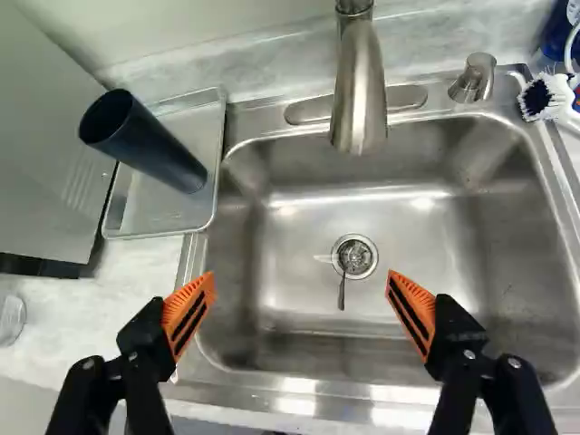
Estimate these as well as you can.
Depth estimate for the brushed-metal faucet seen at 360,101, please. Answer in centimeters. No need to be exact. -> 18 centimeters.
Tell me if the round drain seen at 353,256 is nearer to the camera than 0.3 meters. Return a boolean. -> False
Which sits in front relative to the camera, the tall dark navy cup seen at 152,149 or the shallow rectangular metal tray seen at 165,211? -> The tall dark navy cup.
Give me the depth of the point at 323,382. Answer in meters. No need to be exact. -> 0.30 meters.
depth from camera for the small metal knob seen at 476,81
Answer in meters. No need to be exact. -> 0.34 meters.
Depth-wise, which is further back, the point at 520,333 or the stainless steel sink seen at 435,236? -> The stainless steel sink seen at 435,236.
